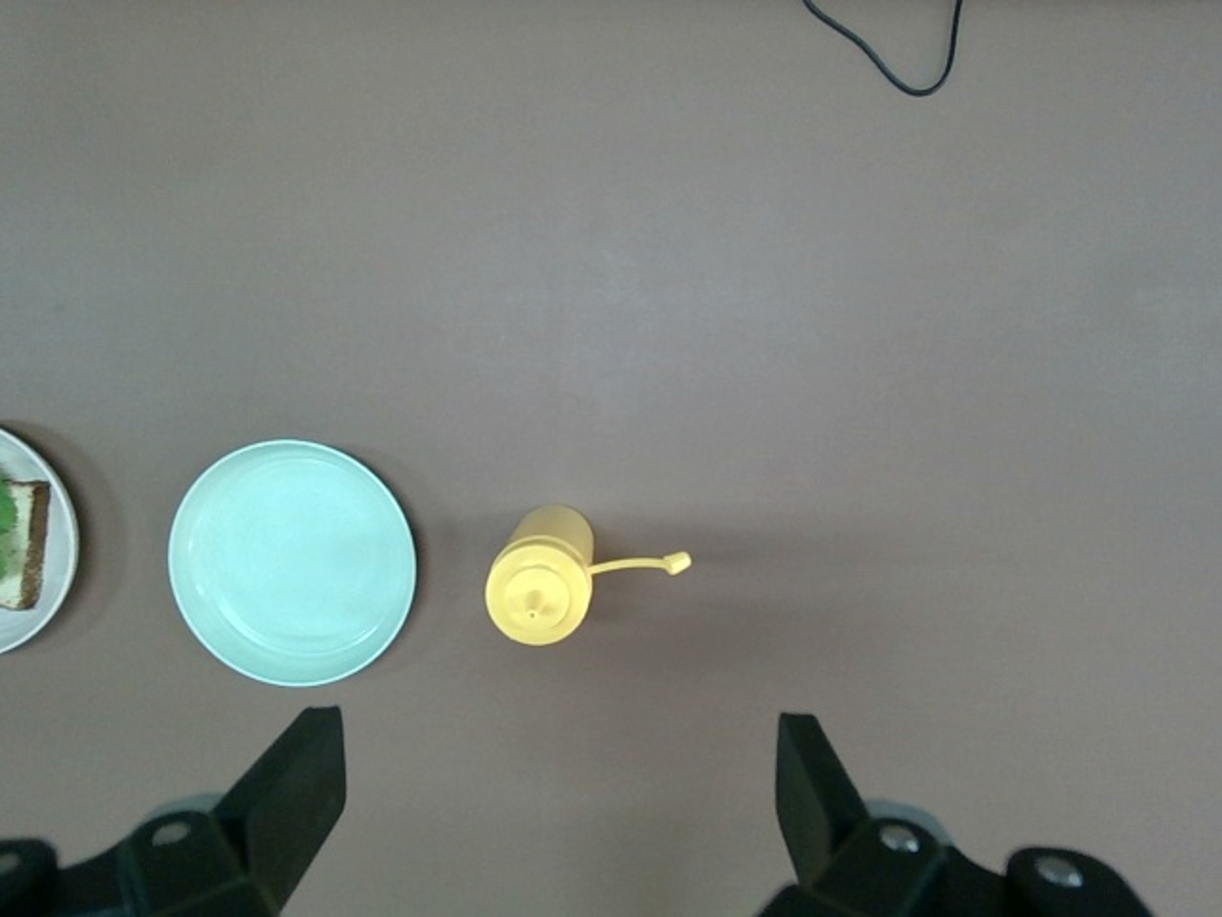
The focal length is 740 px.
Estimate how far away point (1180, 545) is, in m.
0.587
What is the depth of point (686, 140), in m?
0.570
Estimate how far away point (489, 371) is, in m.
0.589
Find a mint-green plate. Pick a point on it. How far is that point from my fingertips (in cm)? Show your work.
Where the fingertips would meet: at (566, 730), depth ≈ 16.4 cm
Mint-green plate: at (291, 543), depth ≈ 59.9 cm
Ahead = object depth - fingertip depth = 59.9 - 16.4 = 43.5 cm
Right of the fingertips ≈ -25.3 cm
Down from the fingertips ≈ 0.7 cm
Distance = sqrt(ahead^2 + right^2 + down^2) = sqrt(43.5^2 + (-25.3)^2 + 0.7^2) = 50.3 cm
